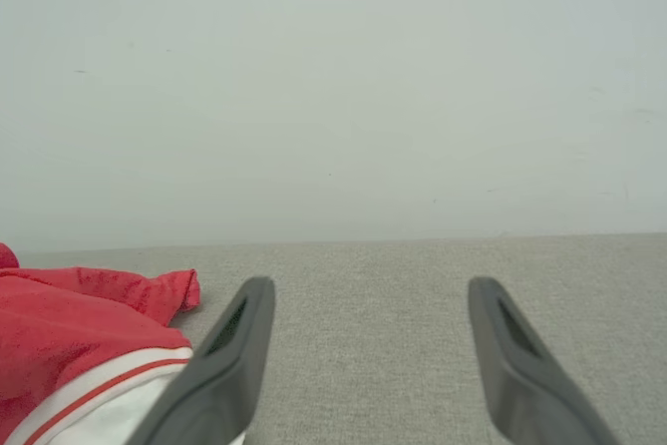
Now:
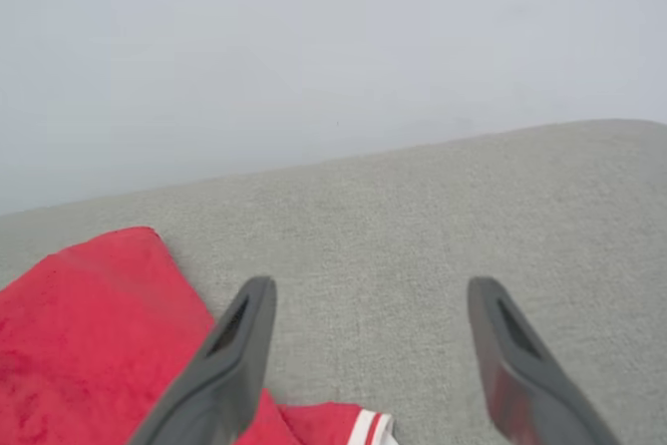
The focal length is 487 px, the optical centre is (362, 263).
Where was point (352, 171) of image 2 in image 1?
[463, 256]
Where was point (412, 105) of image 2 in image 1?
[515, 192]
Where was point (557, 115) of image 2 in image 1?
[664, 220]
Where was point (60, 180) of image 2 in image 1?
[156, 220]
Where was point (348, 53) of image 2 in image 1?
[460, 136]
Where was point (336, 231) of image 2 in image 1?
[454, 321]
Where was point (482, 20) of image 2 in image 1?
[599, 119]
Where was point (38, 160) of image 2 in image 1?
[140, 198]
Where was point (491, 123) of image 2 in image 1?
[593, 220]
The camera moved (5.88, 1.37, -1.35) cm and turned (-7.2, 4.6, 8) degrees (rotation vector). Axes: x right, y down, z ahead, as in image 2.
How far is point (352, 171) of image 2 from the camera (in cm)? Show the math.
Match in image 1: (463, 256)
Lens distortion: small
Without the rotation = (463, 256) rotated by (7.2, -4.6, -8) degrees = (418, 184)
Disparity in x = 418 − 352 = 66 px
Pixels from centre = 418 − 362 = 56 px
Depth = (focal length × move right − pixels from centre × move ahead) / disparity = (487 × 5.88 − 56 × (-1.35)) / 66 = (2863.56 − (-75.6)) / 66 = 2939.16 / 66 = 44.5 cm
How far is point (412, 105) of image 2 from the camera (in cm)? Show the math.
Match in image 1: (515, 192)
Lens distortion: small
Without the rotation = (515, 192) rotated by (7.2, -4.6, -8) degrees = (461, 112)
Disparity in x = 461 − 412 = 49 px
Pixels from centre = 461 − 362 = 99 px
Depth = (focal length × move right − pixels from centre × move ahead) / disparity = (487 × 5.88 − 99 × (-1.35)) / 49 = (2863.56 − (-133.65)) / 49 = 2997.21 / 49 = 61.2 cm
